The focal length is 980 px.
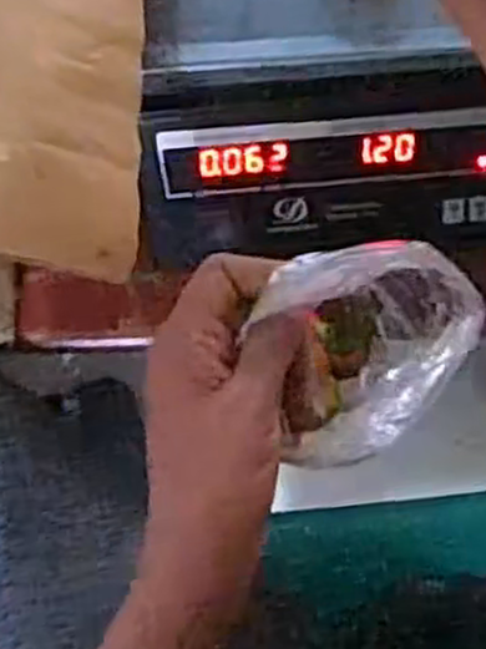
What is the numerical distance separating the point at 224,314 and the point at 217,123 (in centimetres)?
19.4

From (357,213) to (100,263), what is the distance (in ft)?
0.626

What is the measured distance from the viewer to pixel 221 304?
396mm

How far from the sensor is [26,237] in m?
0.423

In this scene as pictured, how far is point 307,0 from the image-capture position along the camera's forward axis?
535 millimetres

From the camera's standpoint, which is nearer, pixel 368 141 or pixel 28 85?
pixel 28 85

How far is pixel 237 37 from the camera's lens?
21.41 inches

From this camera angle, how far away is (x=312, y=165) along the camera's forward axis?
1.856 ft

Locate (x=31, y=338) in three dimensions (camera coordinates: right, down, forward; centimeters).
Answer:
(-12.8, 0.8, 62.2)

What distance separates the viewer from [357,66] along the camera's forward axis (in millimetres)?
542

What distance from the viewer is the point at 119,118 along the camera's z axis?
457mm

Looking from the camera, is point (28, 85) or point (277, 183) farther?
point (277, 183)

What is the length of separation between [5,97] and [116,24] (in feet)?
0.245

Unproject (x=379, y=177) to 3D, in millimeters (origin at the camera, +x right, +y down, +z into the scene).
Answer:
(80, -86, 569)

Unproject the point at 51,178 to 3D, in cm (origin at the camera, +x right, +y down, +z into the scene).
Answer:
(-8.0, -6.2, 43.1)

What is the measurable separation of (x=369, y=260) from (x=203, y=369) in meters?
0.087

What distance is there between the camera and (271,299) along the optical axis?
1.300ft

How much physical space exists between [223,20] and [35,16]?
13.5 centimetres

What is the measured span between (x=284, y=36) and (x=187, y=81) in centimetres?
5.9

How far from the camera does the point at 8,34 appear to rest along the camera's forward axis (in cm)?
42.5
